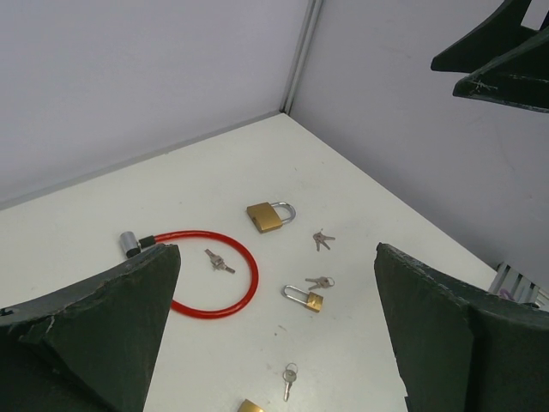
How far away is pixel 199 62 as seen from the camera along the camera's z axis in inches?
27.95

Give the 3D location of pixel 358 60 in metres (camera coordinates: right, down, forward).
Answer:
(0.207, -0.370, 0.831)

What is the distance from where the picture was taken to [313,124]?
3.313 feet

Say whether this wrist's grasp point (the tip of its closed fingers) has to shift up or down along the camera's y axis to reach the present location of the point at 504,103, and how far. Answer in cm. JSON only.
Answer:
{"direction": "up", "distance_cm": 11.4}

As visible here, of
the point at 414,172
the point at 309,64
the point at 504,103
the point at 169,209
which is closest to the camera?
the point at 504,103

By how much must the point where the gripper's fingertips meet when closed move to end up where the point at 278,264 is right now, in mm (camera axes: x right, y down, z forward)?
(7, 87, 488)

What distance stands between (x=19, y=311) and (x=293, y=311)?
537 millimetres

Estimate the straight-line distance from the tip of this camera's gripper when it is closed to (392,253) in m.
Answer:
0.05

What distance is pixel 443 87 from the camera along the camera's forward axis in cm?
72.3

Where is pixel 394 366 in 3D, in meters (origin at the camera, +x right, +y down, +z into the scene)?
(0.197, 0.260, 0.552)

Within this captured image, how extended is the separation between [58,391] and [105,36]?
24.16 inches

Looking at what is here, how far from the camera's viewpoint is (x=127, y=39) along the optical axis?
0.57m

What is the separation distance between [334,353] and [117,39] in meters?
0.63

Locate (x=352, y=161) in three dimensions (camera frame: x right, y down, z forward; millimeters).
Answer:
(224, -136, 965)

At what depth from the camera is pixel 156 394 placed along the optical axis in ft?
1.47

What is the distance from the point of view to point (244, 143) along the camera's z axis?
0.87 meters

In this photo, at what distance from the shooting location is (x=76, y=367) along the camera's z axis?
0.247 feet

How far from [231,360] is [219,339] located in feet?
0.12

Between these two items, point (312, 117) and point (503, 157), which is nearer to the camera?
point (503, 157)

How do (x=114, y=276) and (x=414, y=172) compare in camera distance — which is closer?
(x=114, y=276)

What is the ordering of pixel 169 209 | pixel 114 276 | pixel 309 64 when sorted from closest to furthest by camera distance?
pixel 114 276 < pixel 169 209 < pixel 309 64

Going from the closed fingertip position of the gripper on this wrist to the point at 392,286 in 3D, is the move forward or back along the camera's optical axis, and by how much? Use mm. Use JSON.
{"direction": "back", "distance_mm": 24}

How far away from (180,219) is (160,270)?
548mm

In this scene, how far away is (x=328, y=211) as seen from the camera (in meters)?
0.77

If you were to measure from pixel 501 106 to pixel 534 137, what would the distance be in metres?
0.09

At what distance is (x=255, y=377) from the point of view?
0.49 metres

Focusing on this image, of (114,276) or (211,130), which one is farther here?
(211,130)
